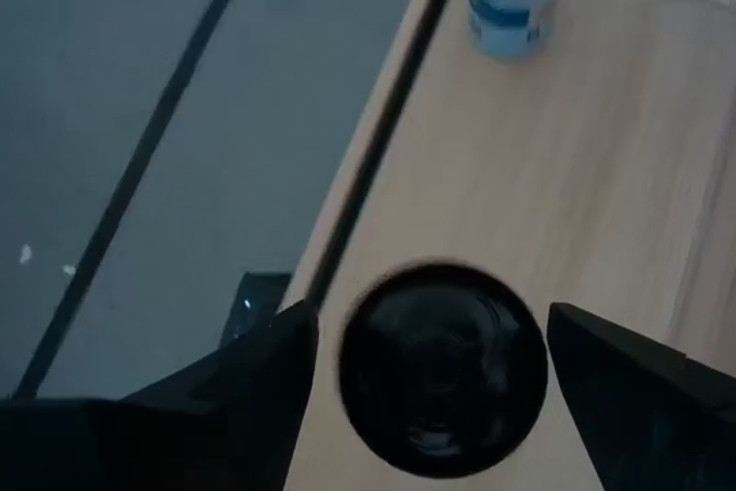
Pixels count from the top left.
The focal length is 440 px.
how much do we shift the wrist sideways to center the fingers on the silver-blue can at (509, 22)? Roughly 5.2 centimetres right for the silver-blue can at (509, 22).
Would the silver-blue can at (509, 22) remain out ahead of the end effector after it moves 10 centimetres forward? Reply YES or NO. YES
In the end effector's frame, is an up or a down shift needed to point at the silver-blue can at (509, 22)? In gripper coordinates, pointing straight at the silver-blue can at (509, 22) requires the gripper to move up.
